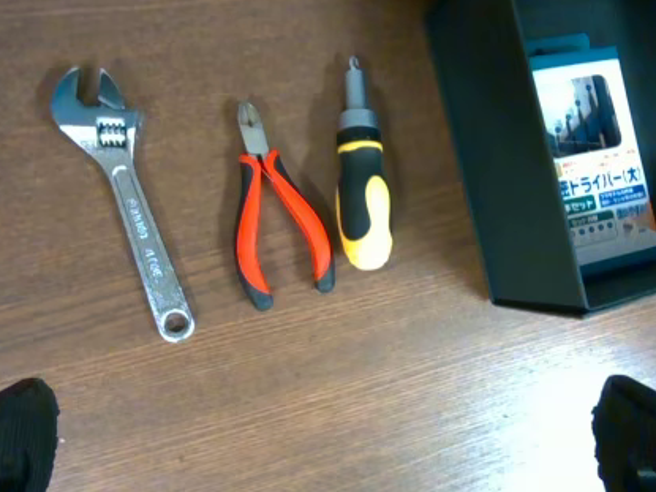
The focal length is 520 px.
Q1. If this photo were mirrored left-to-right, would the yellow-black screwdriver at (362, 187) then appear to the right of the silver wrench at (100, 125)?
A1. No.

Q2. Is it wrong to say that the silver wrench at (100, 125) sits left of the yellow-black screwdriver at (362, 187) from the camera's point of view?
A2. No.

